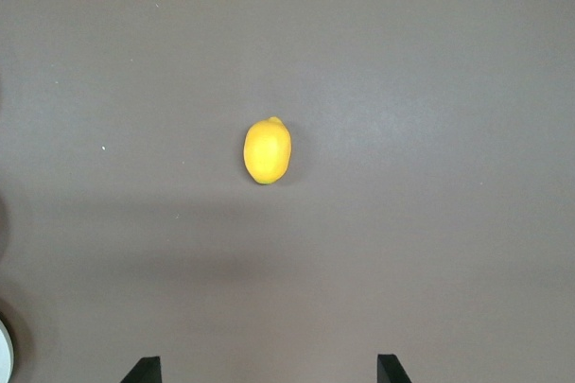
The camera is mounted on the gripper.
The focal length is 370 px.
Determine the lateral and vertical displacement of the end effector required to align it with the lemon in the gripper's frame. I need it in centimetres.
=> Left: 2.1cm, then up: 12.3cm.
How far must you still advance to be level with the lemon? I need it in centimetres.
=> 33.5cm.
